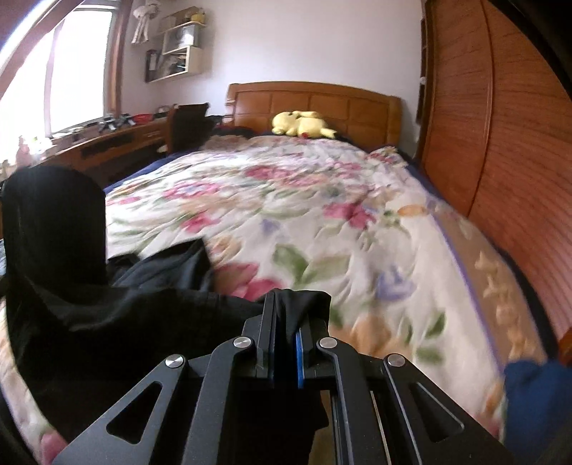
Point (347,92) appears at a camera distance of 4.4 ft.
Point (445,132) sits 2.8 ft from the camera.
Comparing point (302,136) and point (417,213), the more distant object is point (302,136).
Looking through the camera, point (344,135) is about 4.8 ft away.
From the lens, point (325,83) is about 4.5 ft away.
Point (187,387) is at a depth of 0.2 ft.
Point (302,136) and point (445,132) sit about 2.9 ft from each other.
